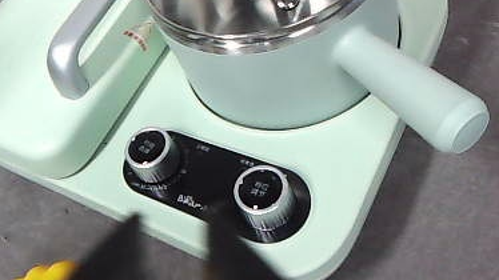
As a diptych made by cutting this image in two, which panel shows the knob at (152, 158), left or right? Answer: Left.
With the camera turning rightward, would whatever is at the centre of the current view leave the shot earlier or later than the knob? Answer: Later.
